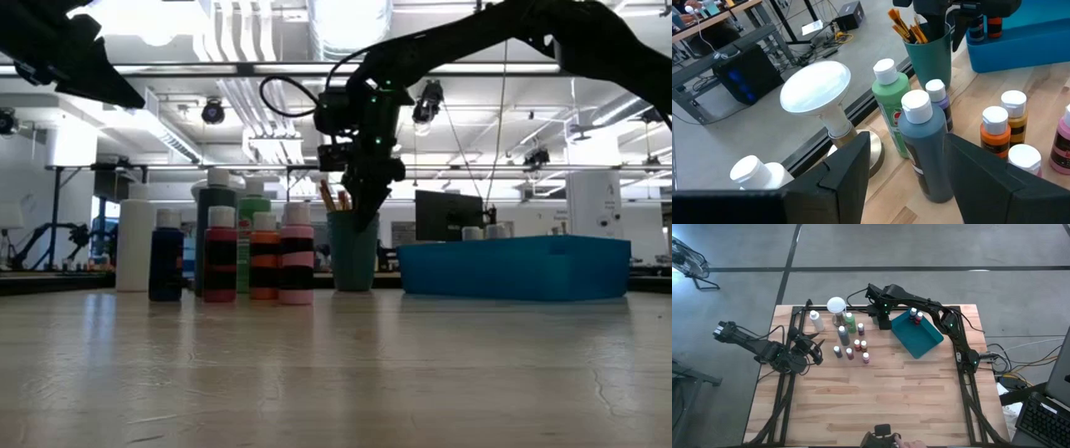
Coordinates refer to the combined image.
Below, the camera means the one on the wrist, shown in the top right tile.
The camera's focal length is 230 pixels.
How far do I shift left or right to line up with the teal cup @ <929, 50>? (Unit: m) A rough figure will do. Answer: Right: 0.06 meters.
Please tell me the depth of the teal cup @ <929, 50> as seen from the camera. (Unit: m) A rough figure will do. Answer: 0.39 meters.
